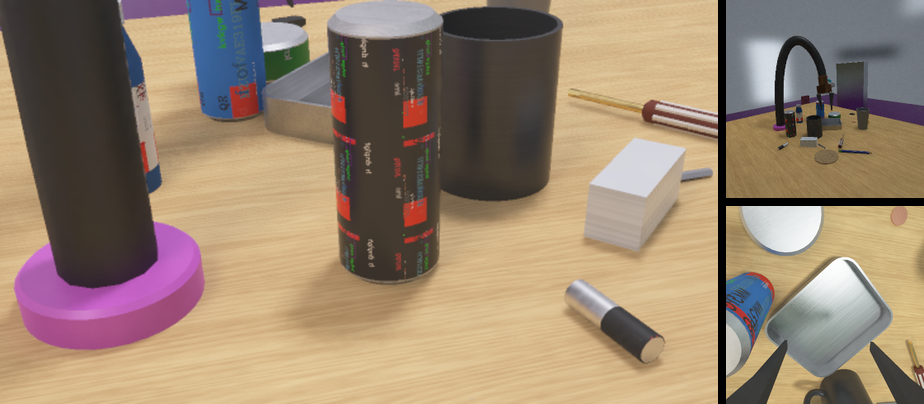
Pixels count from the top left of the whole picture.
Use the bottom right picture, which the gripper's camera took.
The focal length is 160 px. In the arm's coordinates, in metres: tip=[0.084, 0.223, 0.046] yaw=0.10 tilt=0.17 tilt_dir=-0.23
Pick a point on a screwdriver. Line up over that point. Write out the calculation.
Screwdriver: pixel (917, 367)
Going straight down, the gripper lands at: (816, 311)
Error right in the picture ≈ 0.189 m
Error up in the picture ≈ -0.113 m
Picture right, in the arm's axes = (cos(yaw), sin(yaw)) = (cos(0.10), sin(0.10)) = (0.995, 0.100)
Picture up, in the arm's axes = (-sin(yaw), cos(yaw)) = (-0.100, 0.995)
Move = error right × picture right + error up × picture up = 0.189 × (0.995, 0.100) + (-0.113) × (-0.100, 0.995) = (0.199, -0.094) m
Goal = tip + move = (0.084, 0.223) + (0.199, -0.094) = (0.283, 0.129) m
Length of the move = √(0.199² + (-0.094)²) = 0.220 m
Already lined up (within 0.02 m)? 0.220 ≥ 0.02, so no
